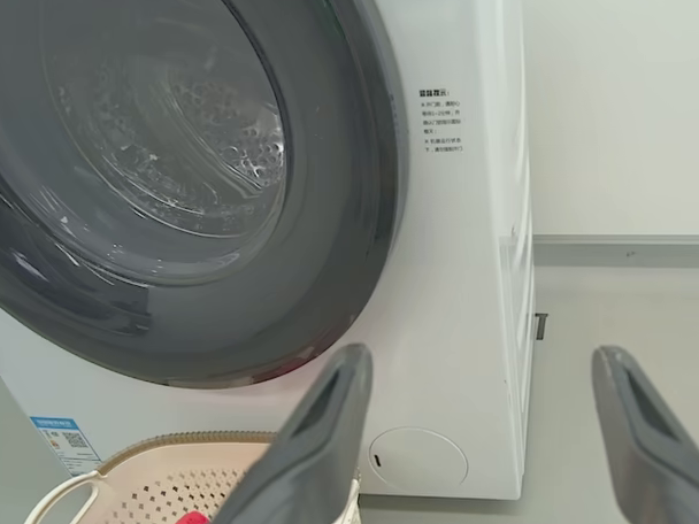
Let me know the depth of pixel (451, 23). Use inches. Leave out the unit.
14.7
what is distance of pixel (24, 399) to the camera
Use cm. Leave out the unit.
70.3
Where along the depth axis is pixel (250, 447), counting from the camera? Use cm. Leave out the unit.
58.8
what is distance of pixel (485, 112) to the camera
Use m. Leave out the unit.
0.392
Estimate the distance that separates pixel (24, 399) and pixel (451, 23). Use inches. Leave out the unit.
24.6
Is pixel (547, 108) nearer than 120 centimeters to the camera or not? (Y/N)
Y
